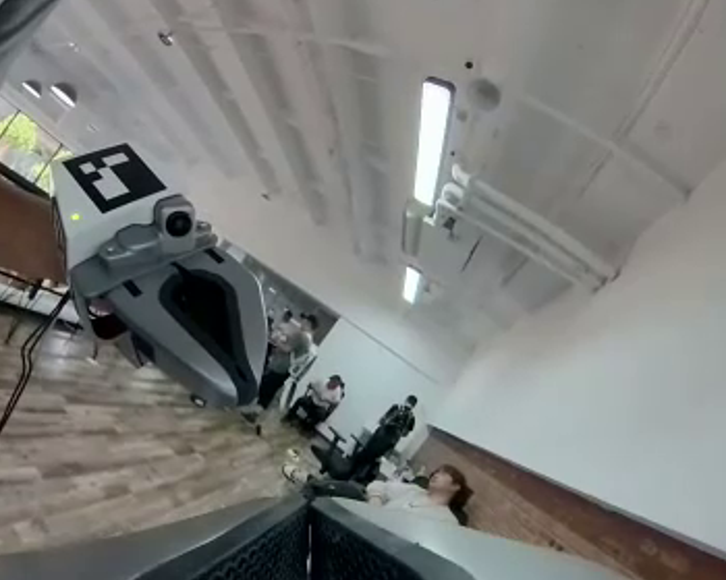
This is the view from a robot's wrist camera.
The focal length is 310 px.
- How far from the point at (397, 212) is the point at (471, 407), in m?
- 2.63 metres
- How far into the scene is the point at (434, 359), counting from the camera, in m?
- Approximately 5.13 metres.
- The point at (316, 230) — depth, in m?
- Depth: 5.78 metres.
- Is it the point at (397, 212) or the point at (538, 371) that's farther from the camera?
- The point at (397, 212), it's more distant.
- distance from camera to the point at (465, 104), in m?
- Around 2.11 metres.
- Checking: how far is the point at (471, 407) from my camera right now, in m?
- Estimated at 3.27 metres.
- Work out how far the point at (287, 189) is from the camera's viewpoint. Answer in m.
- Depth: 5.40 metres.
